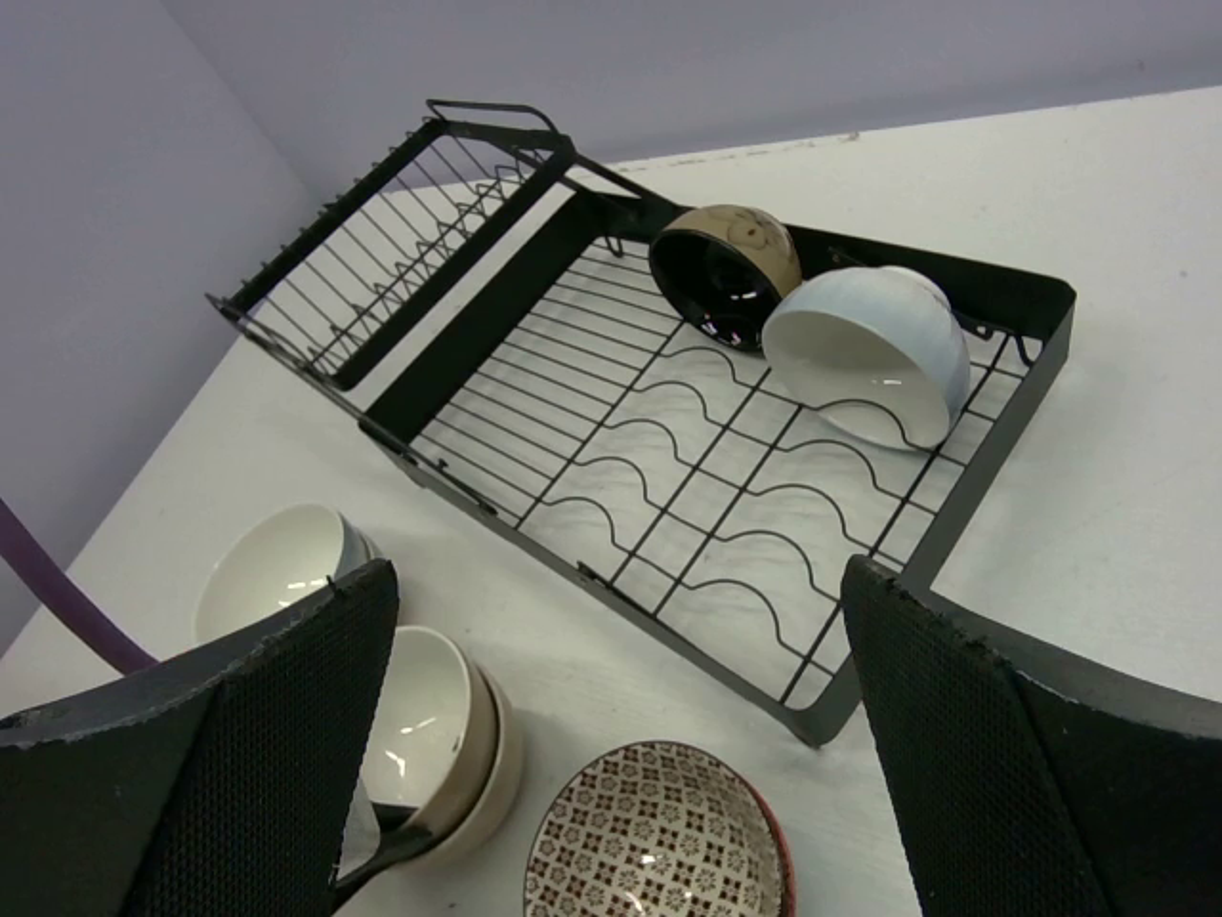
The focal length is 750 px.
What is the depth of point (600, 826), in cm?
35.6
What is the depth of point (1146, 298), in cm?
46.2
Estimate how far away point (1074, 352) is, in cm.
45.9
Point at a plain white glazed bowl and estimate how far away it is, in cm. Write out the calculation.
Location: (863, 339)
Edges: (784, 303), (967, 394)
Apparent size = √((967 − 784)² + (394 − 303)²) = 204 px
Real size ≈ 10.7 cm
Depth = focal length × real size ÷ apparent size = 750 × 10.7 ÷ 204 = 39.3 cm
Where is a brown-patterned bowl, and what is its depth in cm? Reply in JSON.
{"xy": [655, 831], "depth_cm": 36.2}
